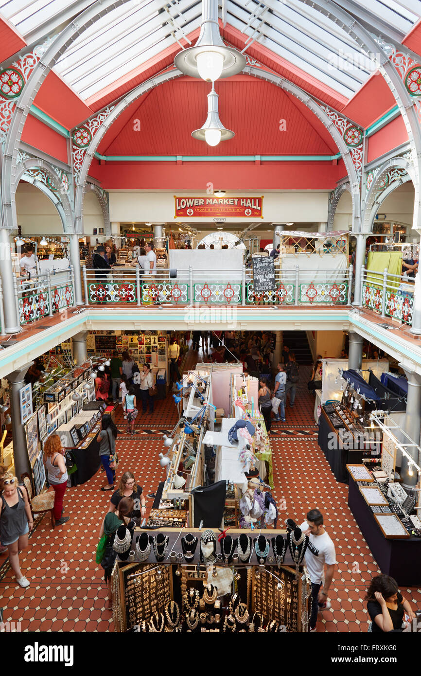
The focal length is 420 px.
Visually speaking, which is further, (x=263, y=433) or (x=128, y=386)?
(x=128, y=386)

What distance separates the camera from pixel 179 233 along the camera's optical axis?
1988cm

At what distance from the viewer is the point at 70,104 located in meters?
10.0

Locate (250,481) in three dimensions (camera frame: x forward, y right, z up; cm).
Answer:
(684, 65, -233)

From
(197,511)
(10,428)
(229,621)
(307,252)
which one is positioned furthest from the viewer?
(307,252)

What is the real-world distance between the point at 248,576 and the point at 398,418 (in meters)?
5.22

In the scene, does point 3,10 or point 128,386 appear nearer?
point 3,10

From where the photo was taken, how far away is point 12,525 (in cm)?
586

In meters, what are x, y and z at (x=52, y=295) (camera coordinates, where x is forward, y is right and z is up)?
(10.24, -3.86, 1.02)

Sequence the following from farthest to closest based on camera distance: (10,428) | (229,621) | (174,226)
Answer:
(174,226) > (10,428) > (229,621)

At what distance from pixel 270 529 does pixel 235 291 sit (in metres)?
7.36

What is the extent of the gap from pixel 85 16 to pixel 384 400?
9376 millimetres

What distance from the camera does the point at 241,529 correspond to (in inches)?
205

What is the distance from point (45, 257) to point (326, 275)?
9.52 metres

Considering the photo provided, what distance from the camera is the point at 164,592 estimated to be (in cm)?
461

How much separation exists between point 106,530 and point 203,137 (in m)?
7.20

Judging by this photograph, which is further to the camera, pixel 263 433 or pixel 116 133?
pixel 116 133

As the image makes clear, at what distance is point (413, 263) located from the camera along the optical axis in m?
10.4

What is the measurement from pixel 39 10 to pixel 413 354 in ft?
28.3

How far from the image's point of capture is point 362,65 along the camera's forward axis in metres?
8.28

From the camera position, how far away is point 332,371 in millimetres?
11641

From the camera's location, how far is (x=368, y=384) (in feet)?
30.9

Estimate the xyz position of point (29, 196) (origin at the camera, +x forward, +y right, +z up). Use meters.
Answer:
(14.29, -6.14, 4.82)
